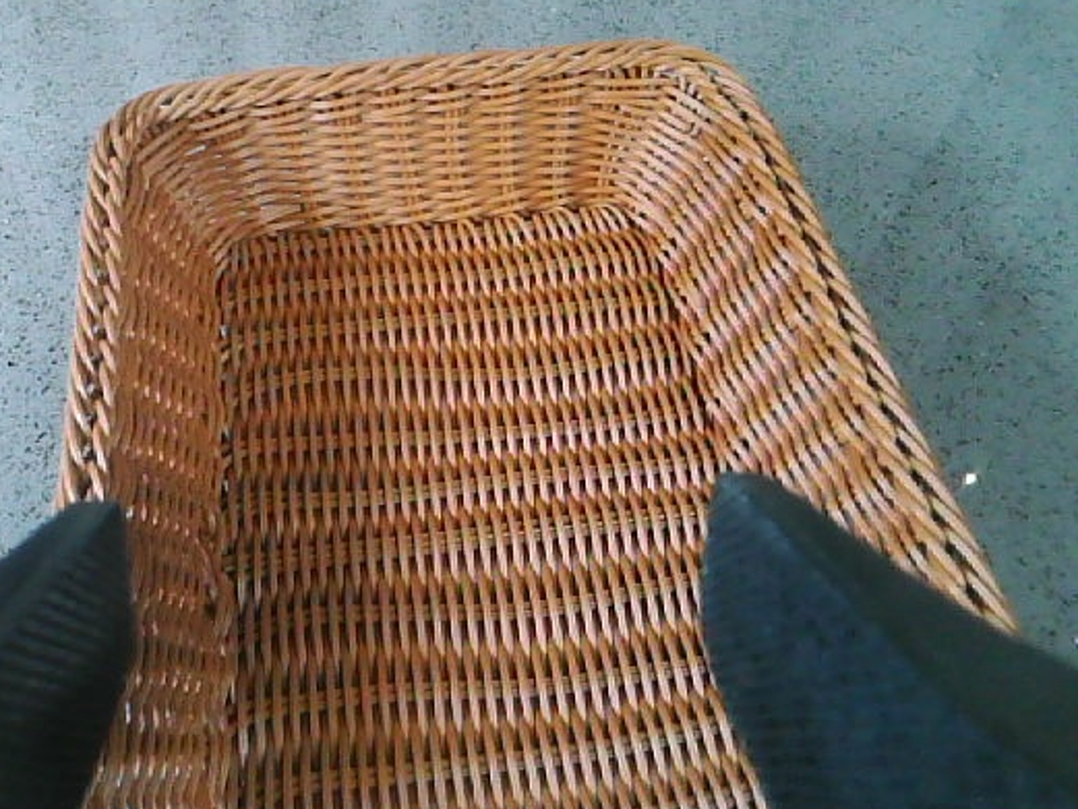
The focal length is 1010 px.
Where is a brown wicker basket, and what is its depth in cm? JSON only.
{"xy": [402, 154], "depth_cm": 39.8}
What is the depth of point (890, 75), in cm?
49.2
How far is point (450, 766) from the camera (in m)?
0.291
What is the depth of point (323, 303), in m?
0.385
